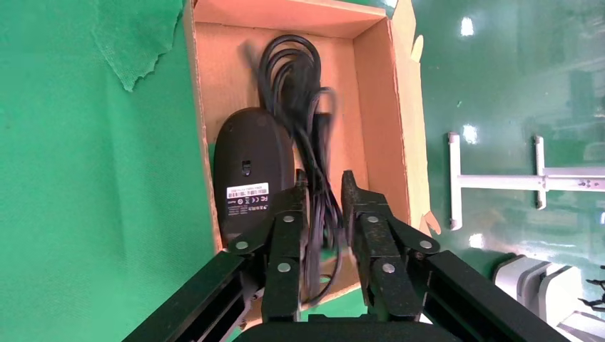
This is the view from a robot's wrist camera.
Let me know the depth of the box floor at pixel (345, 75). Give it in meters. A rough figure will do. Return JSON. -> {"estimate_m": 0.33}
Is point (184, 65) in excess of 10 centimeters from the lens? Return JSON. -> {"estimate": true}
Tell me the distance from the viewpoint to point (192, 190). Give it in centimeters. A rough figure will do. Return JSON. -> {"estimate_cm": 25}
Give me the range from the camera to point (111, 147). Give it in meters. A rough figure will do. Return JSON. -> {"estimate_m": 0.22}
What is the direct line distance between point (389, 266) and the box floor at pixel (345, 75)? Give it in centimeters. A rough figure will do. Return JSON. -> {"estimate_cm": 27}
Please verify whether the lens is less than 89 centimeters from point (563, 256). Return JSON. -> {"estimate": false}
